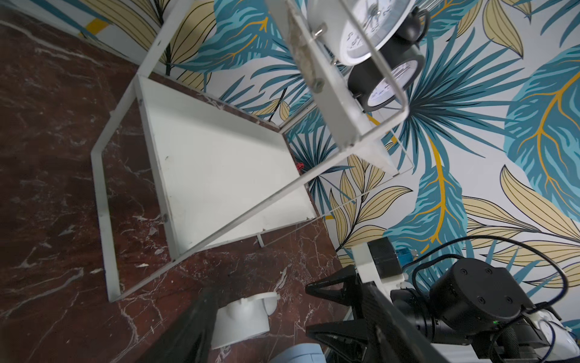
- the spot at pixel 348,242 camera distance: 32.3 inches
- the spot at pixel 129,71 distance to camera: 16.8 inches
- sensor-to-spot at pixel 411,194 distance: 27.7 inches
